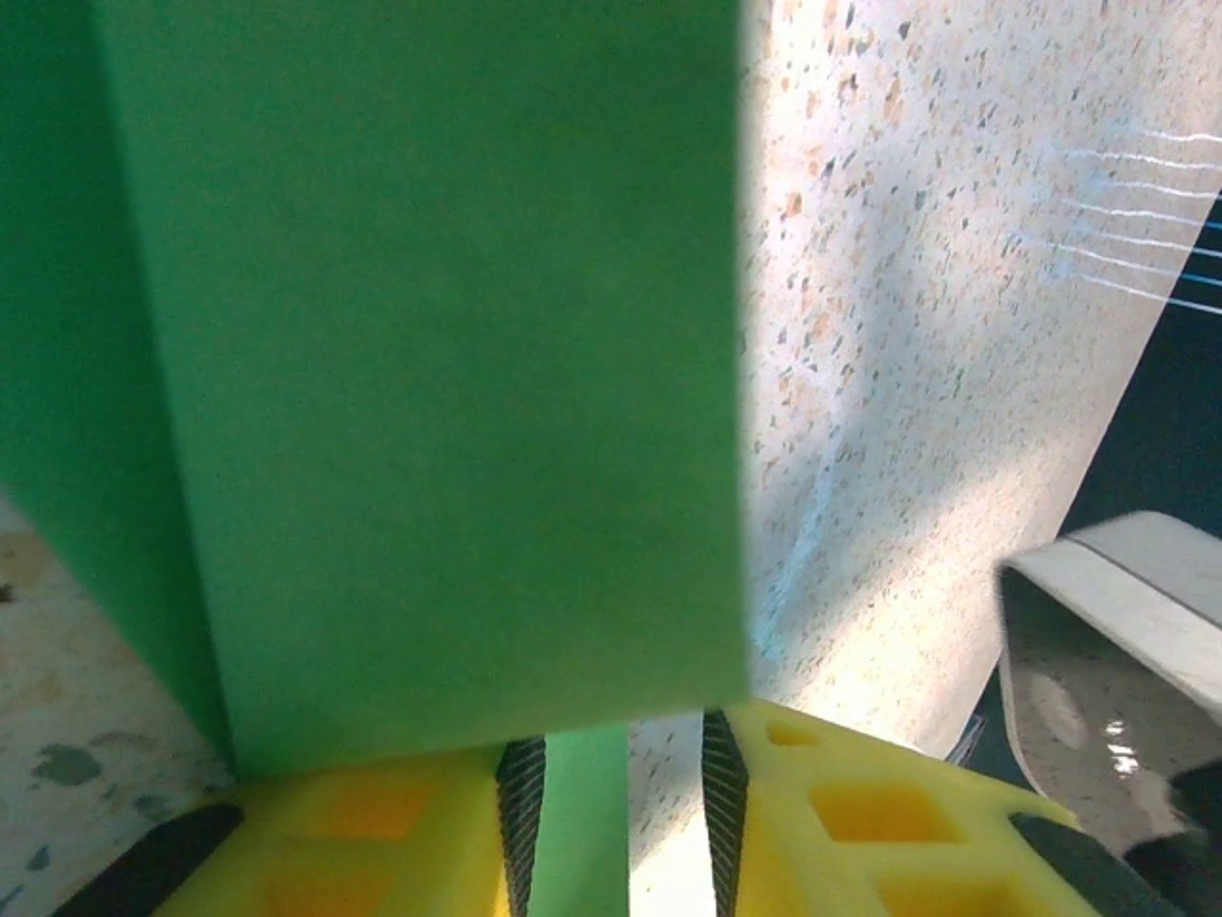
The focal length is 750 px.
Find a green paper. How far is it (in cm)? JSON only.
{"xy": [434, 224], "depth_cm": 4.8}
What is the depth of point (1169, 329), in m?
0.542
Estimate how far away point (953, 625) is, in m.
0.333
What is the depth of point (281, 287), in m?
0.048
